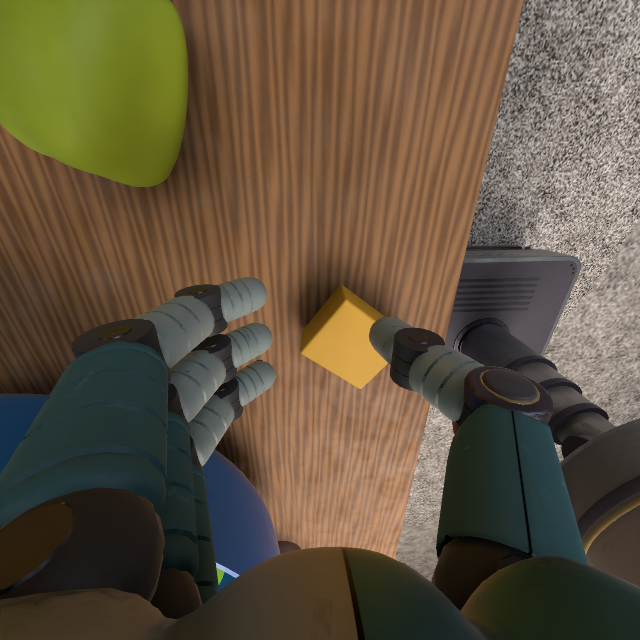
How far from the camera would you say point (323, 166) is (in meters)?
0.24

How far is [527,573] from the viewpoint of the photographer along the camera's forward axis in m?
0.05

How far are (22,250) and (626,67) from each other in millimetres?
1622

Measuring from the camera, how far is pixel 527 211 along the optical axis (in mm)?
1019

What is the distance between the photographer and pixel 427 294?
305 mm

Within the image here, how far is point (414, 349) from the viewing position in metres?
0.15

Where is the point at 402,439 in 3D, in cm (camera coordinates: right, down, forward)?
(13.5, 19.6, 41.6)

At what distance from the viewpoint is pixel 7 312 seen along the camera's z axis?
0.30m

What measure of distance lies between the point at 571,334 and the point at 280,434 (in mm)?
1601

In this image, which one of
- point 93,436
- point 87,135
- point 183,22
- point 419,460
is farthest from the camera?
point 419,460

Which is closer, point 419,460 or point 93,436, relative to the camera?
point 93,436

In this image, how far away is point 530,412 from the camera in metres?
0.11

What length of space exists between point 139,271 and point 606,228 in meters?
1.63

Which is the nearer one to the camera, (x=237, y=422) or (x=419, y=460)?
(x=237, y=422)

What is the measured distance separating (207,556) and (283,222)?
0.838 ft

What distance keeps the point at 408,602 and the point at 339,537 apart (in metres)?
0.67

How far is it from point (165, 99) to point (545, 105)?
1.26 m

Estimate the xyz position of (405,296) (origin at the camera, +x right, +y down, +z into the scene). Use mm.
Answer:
(103, -28, 305)

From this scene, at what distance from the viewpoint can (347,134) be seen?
233 mm

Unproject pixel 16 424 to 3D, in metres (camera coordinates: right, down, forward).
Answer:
(-0.266, 0.091, 0.222)

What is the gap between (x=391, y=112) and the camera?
0.23 metres

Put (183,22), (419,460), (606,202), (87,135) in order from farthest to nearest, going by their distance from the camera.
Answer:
(419,460), (606,202), (183,22), (87,135)

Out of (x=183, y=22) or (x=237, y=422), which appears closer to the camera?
(x=183, y=22)
